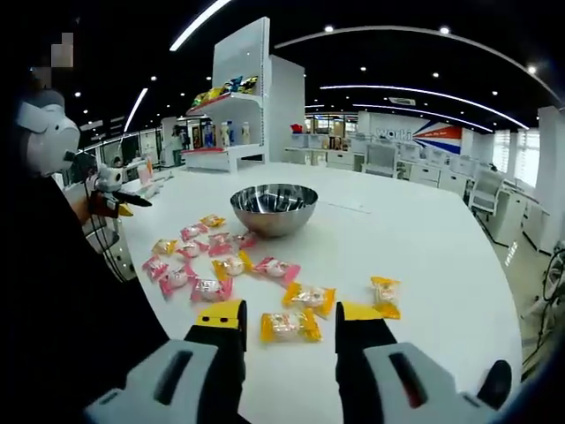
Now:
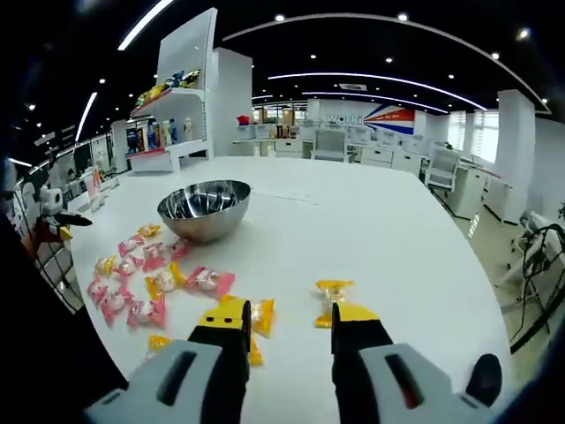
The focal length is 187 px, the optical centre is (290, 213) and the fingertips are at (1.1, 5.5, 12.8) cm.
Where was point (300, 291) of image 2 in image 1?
[356, 285]
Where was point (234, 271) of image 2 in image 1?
[299, 264]
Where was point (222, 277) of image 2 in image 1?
[289, 267]
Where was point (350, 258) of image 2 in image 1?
[399, 263]
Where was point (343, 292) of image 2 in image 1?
[392, 289]
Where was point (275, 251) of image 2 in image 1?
[335, 251]
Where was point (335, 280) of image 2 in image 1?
[385, 278]
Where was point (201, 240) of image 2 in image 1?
[268, 235]
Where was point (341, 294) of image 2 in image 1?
[390, 290]
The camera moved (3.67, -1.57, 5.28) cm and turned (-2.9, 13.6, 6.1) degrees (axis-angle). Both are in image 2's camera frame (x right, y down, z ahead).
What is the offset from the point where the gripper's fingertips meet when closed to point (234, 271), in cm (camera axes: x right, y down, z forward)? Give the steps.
Same point in image 1: (299, 264)
Lens distortion: too large to triangulate
Depth by eye ≈ 28.5 cm
Right of the camera ≈ -9.2 cm
Down from the camera ≈ 9.5 cm
From the fingertips = (right, down, depth) - fingertips = (-9.2, 9.5, 28.5) - (1.1, 5.5, 12.8) = (-10.3, 4.0, 15.7) cm
Between the fingers? no
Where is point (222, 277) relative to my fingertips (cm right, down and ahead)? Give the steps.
Same point in image 1: (289, 267)
Lens distortion: too large to triangulate
Depth by eye ≈ 25.3 cm
Right of the camera ≈ -10.2 cm
Down from the camera ≈ 9.6 cm
From the fingertips = (right, down, depth) - fingertips = (-10.2, 9.6, 25.3) - (1.1, 5.5, 12.8) = (-11.3, 4.1, 12.5) cm
Between the fingers? no
